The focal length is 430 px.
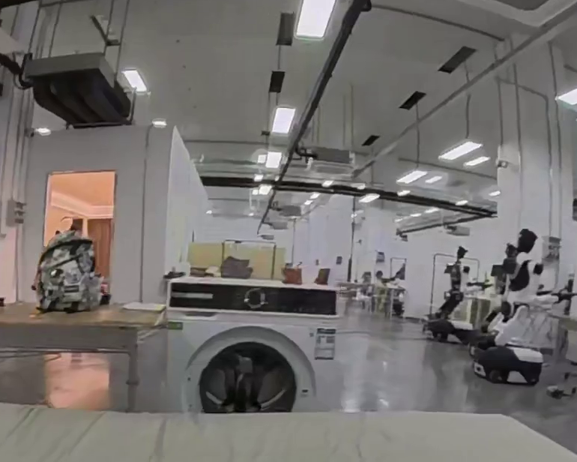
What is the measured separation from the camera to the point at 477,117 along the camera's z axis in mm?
7480

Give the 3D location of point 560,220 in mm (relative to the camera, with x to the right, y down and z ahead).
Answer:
(4235, -434, 5974)

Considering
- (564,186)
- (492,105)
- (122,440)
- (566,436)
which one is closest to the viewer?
(122,440)

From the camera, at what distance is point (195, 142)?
8403 mm

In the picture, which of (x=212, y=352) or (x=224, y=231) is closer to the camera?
(x=212, y=352)

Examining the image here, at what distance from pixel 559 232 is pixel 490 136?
239.2 centimetres

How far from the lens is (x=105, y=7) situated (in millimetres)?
5921

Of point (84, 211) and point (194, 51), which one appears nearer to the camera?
point (84, 211)

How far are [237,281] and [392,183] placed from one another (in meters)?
7.43

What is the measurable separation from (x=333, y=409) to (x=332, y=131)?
783.0 cm

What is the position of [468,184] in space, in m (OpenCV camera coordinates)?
(3.512, -1.059, 8.081)

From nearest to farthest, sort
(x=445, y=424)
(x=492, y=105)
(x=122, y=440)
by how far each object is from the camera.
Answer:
1. (x=122, y=440)
2. (x=445, y=424)
3. (x=492, y=105)

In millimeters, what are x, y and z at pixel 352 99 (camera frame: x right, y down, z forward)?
(1318, -2747, 8669)

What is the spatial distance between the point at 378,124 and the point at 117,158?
208.31 inches

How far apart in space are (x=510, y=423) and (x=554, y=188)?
644.3cm

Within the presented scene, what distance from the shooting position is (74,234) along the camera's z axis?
138.4 centimetres

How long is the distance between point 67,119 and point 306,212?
14.157 ft

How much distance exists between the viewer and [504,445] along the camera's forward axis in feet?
2.40

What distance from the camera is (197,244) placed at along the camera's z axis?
7646 mm

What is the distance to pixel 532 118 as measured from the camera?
6.19 meters

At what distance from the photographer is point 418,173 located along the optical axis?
26.942 ft

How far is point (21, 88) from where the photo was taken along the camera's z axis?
209.50 inches

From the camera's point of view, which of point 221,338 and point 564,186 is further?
point 564,186
